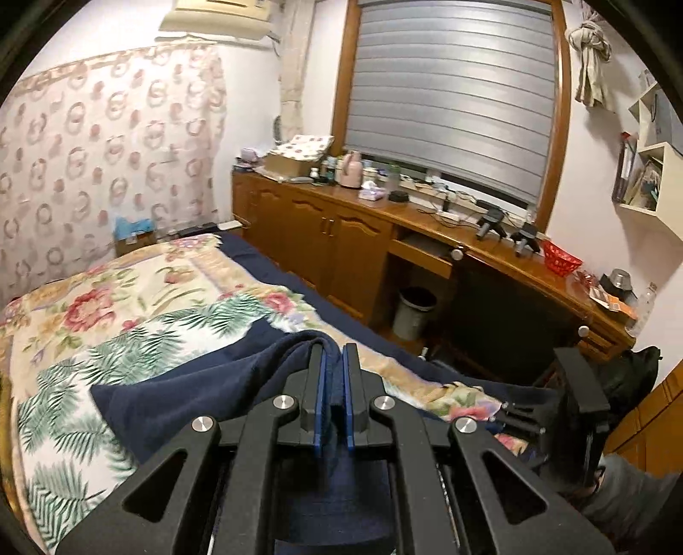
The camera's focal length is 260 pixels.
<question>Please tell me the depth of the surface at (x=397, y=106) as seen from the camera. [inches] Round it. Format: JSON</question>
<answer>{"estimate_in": 54}</answer>
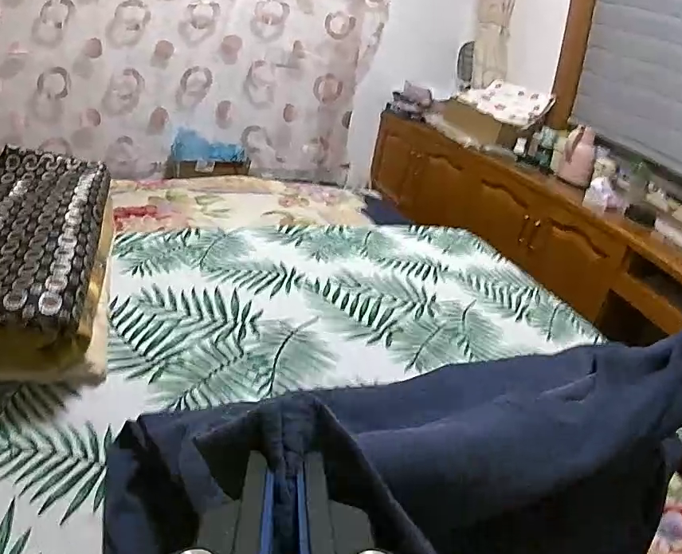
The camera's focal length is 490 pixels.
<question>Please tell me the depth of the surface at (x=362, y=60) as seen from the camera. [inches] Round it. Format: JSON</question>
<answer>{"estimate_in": 90}</answer>
